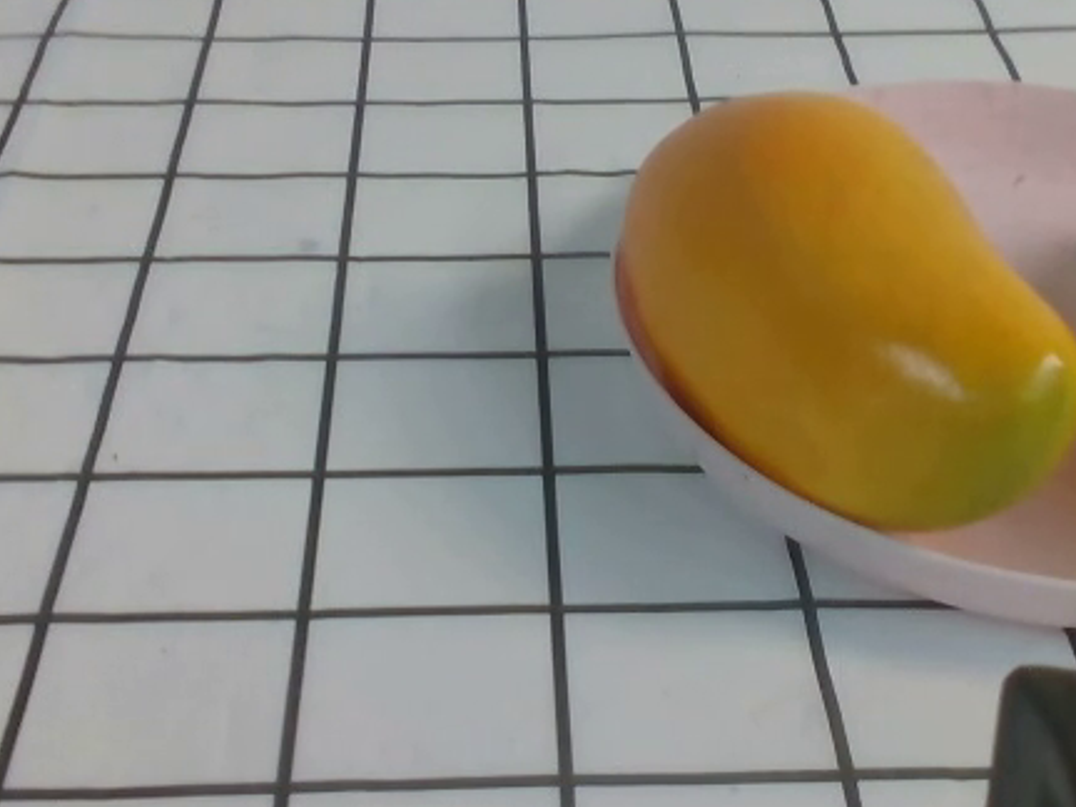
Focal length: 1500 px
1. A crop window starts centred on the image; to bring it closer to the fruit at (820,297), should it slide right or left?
Right.
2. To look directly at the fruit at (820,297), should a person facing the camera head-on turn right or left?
Left.
